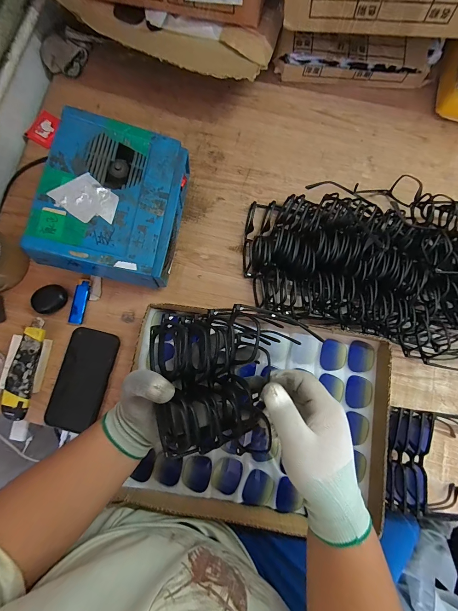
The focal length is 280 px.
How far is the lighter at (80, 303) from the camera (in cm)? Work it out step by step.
Edge pixels: (85, 280), (74, 325)
True size ≈ 8.3 cm
Size in the image = sqrt((85 - 74)^2 + (325 - 280)^2) = 46 px
Depth = focal length * true size / size in the image = 280 * 8.3 / 46 = 50.5 cm
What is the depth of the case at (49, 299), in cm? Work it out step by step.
Edge pixels: (30, 299), (68, 299)
True size ≈ 6.6 cm
Size in the image = 68 - 30 = 38 px
Depth = focal length * true size / size in the image = 280 * 6.6 / 38 = 48.6 cm
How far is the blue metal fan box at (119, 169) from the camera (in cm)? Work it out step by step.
Edge pixels: (130, 124), (87, 274)
True size ≈ 25.7 cm
Size in the image = sqrt((130 - 87)^2 + (274 - 124)^2) = 156 px
Depth = focal length * true size / size in the image = 280 * 25.7 / 156 = 46.1 cm
